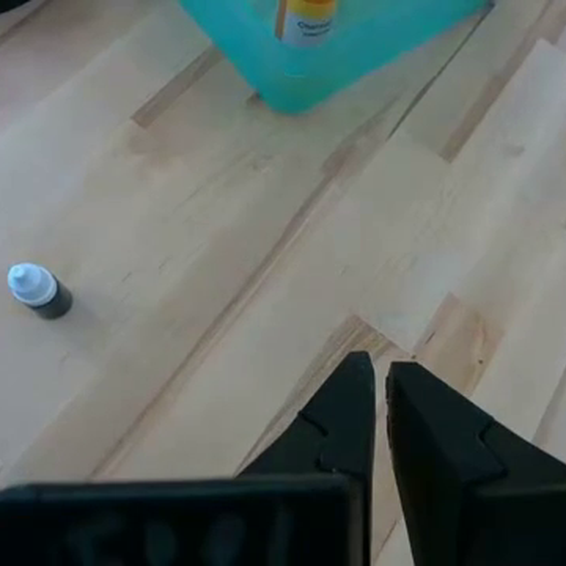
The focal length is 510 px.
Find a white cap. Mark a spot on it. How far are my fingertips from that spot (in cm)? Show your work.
Where the fingertips would meet: pixel (386, 377), depth ≈ 11.0 cm
White cap: pixel (32, 283), depth ≈ 22.7 cm
Ahead = object depth - fingertip depth = 22.7 - 11.0 = 11.7 cm
Right of the fingertips ≈ -14.8 cm
Down from the fingertips ≈ -2.1 cm
Distance = √(ahead² + right² + down²) = √(11.7² + (-14.8)² + (-2.1)²) = 19.0 cm
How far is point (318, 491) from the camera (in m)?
0.036
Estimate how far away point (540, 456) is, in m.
0.065
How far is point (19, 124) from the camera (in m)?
0.290
